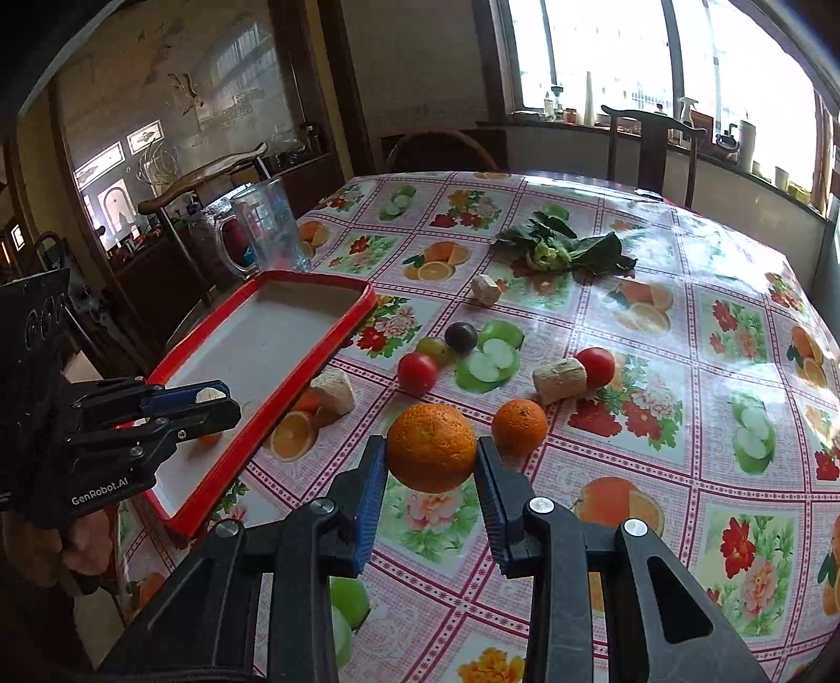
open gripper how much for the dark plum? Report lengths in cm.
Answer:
2.7 cm.
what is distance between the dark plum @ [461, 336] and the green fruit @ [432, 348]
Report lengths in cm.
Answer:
2.7 cm.
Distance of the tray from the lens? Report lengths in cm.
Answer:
25.3 cm.
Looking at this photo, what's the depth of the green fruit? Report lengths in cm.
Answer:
25.8 cm.
